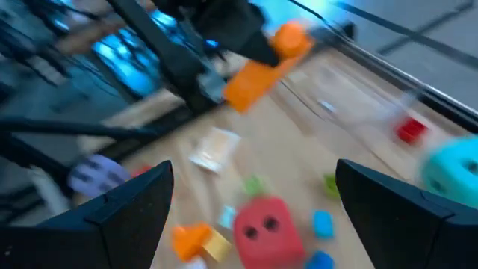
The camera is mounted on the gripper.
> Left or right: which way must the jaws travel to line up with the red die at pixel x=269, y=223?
Right.
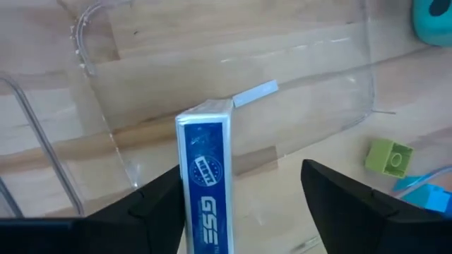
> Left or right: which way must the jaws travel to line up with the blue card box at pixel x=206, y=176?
Left.
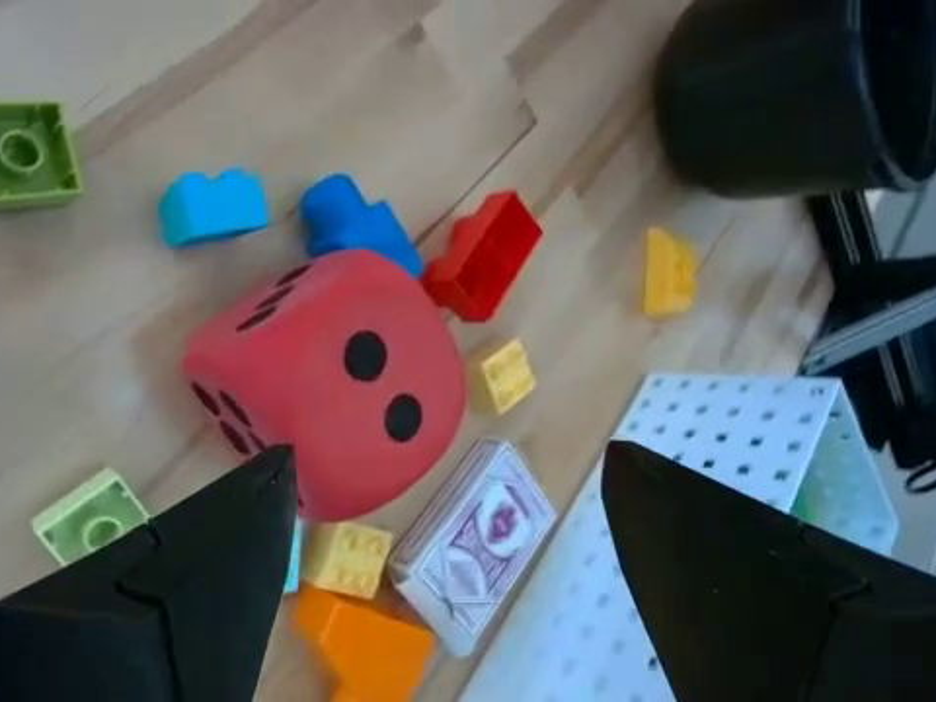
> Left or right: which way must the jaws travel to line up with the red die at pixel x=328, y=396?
Left.
